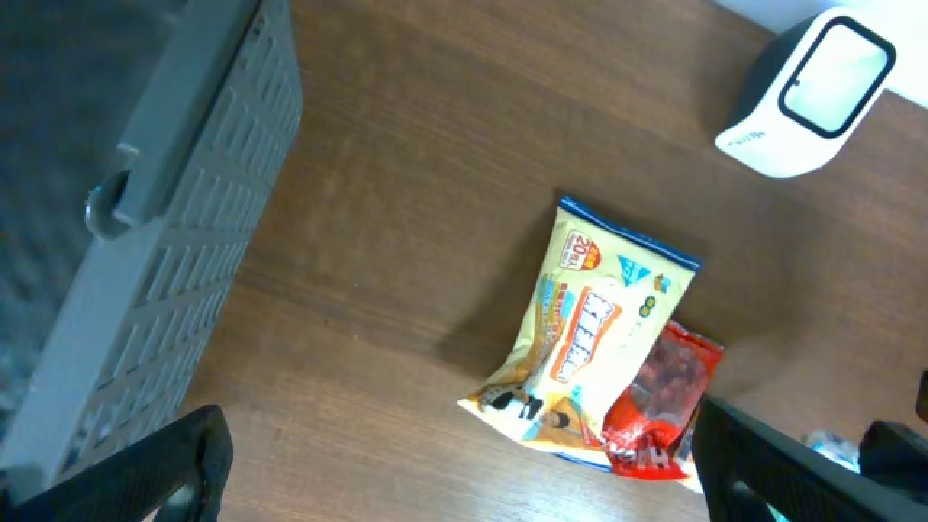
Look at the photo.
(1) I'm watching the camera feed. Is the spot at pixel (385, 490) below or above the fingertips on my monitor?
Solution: In the photo, the spot at pixel (385, 490) is below the fingertips.
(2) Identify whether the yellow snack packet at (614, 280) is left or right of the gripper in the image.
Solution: It's right for the yellow snack packet at (614, 280).
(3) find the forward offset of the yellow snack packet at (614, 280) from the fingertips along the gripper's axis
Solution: About 29.7 centimeters along the axis.
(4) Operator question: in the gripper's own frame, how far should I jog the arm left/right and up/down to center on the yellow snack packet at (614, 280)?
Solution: Move 13.1 centimeters to the right and 12.5 centimeters down.
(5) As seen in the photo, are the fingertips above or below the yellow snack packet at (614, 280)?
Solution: The fingertips appear below the yellow snack packet at (614, 280) in the photo.
